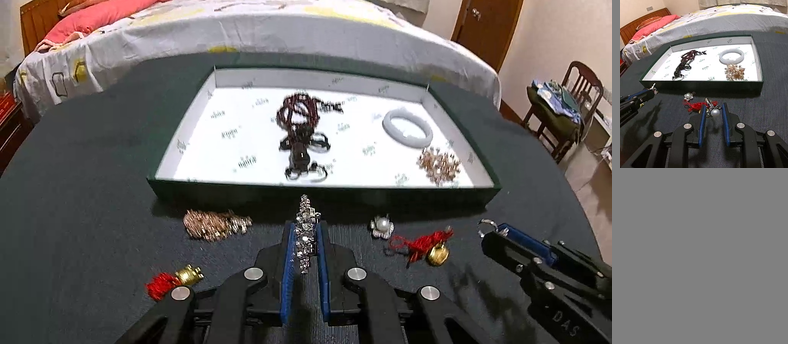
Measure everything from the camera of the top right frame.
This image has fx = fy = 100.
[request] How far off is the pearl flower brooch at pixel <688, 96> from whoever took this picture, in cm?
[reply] about 20 cm
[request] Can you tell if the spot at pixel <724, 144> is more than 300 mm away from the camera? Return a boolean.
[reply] false
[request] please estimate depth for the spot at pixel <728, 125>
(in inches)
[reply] about 3 in
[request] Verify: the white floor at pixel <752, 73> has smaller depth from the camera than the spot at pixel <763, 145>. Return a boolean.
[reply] false
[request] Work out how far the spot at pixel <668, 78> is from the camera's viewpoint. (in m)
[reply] about 0.28 m
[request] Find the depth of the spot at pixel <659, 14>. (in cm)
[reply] about 158 cm
